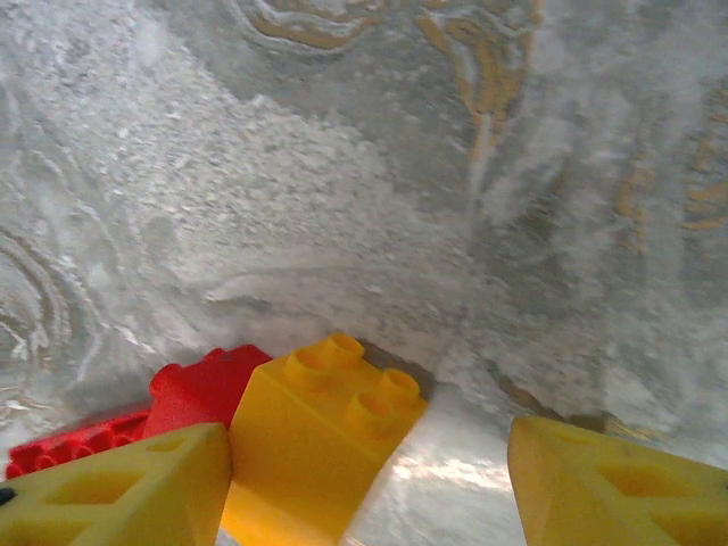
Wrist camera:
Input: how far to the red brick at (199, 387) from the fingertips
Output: 43 millimeters
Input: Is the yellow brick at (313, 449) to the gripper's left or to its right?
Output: left
